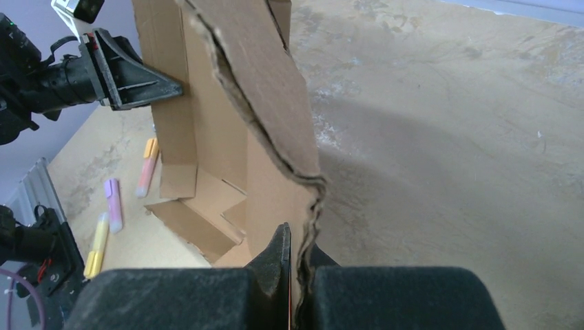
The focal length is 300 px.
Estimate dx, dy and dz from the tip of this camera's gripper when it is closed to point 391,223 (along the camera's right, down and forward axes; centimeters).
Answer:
(11.1, 3.7, 19.9)

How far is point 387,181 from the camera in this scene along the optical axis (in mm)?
368

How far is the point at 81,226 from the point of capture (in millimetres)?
587

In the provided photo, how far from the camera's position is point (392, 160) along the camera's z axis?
0.376m

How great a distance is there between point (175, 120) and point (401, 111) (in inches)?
12.15

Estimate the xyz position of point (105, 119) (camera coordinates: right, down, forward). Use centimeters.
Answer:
(-46.0, -11.9, 70.9)

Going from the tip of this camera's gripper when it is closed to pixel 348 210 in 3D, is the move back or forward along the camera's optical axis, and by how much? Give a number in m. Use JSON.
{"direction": "forward", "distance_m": 0.226}

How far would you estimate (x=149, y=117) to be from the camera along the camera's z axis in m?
0.633

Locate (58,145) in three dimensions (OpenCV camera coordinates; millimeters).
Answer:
(-620, -62, 767)

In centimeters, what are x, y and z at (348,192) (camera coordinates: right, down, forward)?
(6.4, 3.0, 38.4)

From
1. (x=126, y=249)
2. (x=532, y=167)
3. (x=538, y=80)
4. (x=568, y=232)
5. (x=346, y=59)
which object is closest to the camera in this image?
(x=568, y=232)

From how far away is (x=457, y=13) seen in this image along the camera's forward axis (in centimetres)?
41.9

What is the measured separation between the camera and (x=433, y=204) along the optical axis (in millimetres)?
336

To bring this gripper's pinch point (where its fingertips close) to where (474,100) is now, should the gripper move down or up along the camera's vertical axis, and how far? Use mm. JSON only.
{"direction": "up", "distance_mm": 110}

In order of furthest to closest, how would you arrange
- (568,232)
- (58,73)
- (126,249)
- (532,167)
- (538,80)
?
(126,249) > (58,73) > (538,80) > (532,167) > (568,232)

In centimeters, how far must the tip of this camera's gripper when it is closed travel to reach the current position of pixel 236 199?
28.4

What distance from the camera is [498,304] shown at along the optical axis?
0.278 m

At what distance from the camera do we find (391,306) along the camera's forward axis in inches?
1.26

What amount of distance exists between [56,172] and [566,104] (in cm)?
95.7

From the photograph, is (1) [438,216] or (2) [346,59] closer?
(1) [438,216]

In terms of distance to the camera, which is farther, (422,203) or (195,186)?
(195,186)

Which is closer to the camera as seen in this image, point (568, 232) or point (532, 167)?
point (568, 232)

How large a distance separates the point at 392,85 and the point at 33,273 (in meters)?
0.722

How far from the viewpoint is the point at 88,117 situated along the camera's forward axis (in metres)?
0.754

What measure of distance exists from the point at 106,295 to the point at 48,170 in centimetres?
91.9

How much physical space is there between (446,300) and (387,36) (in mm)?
491

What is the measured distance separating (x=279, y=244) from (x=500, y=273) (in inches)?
11.00
